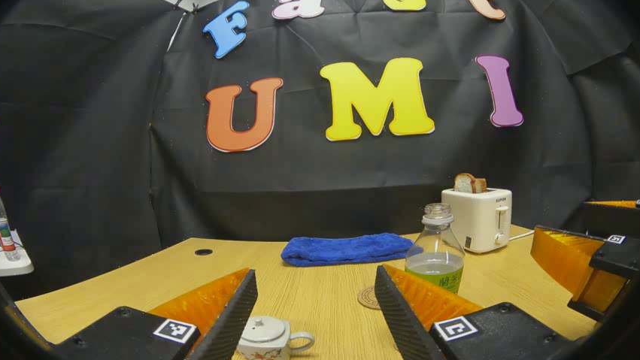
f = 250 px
Which is closer: the spot at pixel (x=177, y=88), the white toaster at (x=478, y=219)? Answer in a sentence.

Of the white toaster at (x=478, y=219) and the spot at pixel (x=177, y=88), the one nearer the lens is the white toaster at (x=478, y=219).

what depth is the spot at pixel (x=429, y=155) at
Answer in a sentence.

In camera coordinates, the spot at pixel (x=429, y=155) has a depth of 25.5 inches.

For the log: distance between the spot at pixel (x=177, y=88) and the white toaster at (x=478, y=219)? Answer in a sentence.

The real-world distance between the spot at pixel (x=177, y=88) and the white toaster at (x=478, y=219) is approximately 44.3 inches.

More than 60 inches between the camera and the spot at pixel (x=206, y=117)? Yes or no?

no

Guess how far the spot at pixel (x=379, y=23) is from the lens. Answer in a sentence.

In this image, the depth of the spot at pixel (x=379, y=23) is roughly 26.7 inches.

What's the camera's distance to the spot at pixel (x=267, y=19)? Answer in a sentence.

The spot at pixel (x=267, y=19) appears at a camera distance of 30.6 inches.

